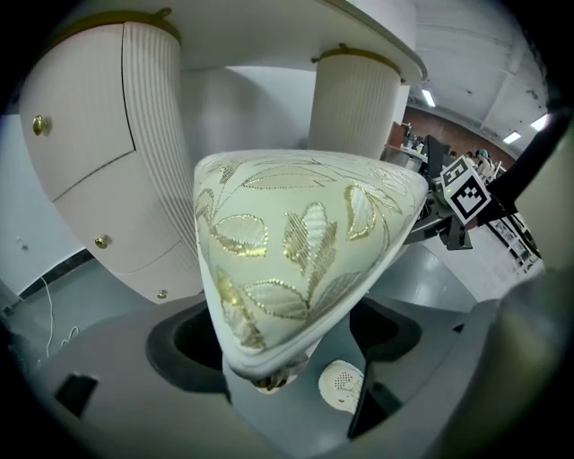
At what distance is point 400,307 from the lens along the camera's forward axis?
0.065 meters
